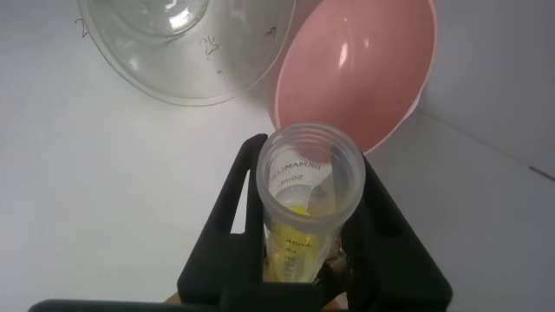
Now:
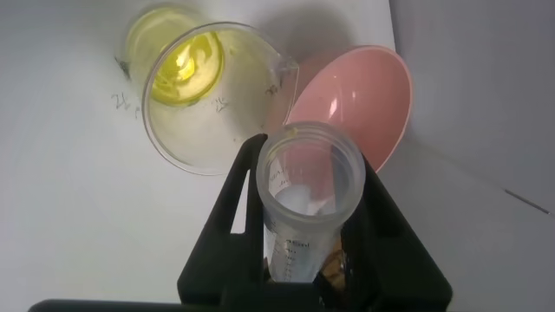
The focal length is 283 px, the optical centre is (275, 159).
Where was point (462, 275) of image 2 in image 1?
[471, 255]
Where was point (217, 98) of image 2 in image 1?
[206, 37]
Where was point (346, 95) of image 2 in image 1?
[358, 43]
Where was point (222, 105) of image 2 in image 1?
[212, 46]
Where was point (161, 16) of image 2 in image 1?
out of view
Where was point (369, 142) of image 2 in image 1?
[381, 101]
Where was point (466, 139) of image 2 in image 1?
[492, 104]
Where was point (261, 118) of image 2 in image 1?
[258, 66]
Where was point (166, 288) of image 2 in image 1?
[153, 253]
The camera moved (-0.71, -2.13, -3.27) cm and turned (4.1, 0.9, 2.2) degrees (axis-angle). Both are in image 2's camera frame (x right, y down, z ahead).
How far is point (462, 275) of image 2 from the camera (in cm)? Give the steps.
In image 1: (471, 255)
Lens distortion: small
Without the rotation = (471, 255) rotated by (-4.1, -0.9, -2.2) degrees = (473, 269)
Disparity in x = 473 - 462 = 11 px
Pixels from centre = 473 - 275 = 198 px
Depth = (focal length * move right - pixels from centre * move ahead) / disparity = (283 * (-0.71) - 198 * (-3.27)) / 11 = (-200.93 - (-647.46)) / 11 = 446.53 / 11 = 40.6 cm
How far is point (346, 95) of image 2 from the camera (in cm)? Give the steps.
In image 1: (358, 43)
Lens distortion: small
Without the rotation = (358, 43) rotated by (-4.1, -0.9, -2.2) degrees = (347, 64)
Disparity in y = 64 - 95 = -31 px
Pixels from centre = 64 - 159 = -95 px
Depth = (focal length * move down - pixels from centre * move ahead) / disparity = (283 * (-2.13) - (-95) * (-3.27)) / (-31) = (-602.79 - 310.65) / (-31) = -913.44 / (-31) = 29.5 cm
